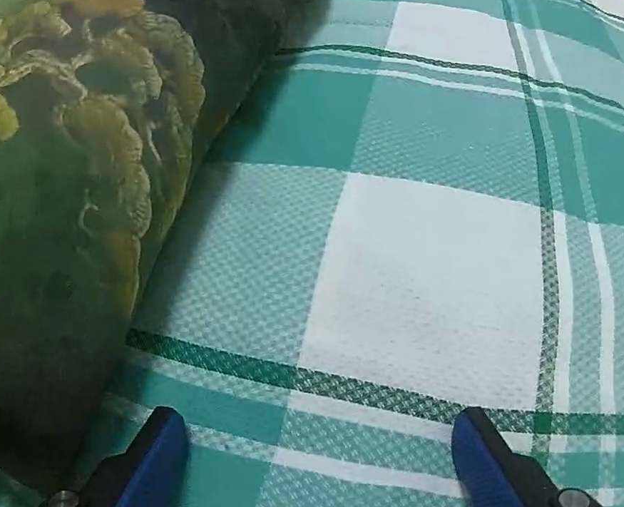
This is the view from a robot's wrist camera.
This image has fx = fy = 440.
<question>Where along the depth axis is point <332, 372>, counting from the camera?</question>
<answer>12.4 cm from the camera.</answer>
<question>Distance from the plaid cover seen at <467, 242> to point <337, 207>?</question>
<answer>They're about 4.7 cm apart.</answer>
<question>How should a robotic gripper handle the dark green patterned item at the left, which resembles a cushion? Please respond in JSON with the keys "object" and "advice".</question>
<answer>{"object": "dark green patterned item resembling a cushion", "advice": "Approach slowly, pinch an edge or corner gently, and lift without dragging the cloth beneath it."}</answer>
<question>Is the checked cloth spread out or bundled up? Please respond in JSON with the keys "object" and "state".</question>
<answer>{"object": "checked cloth", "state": "spread out"}</answer>
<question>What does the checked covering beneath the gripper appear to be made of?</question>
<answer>It appears to be made of woven fabric.</answer>
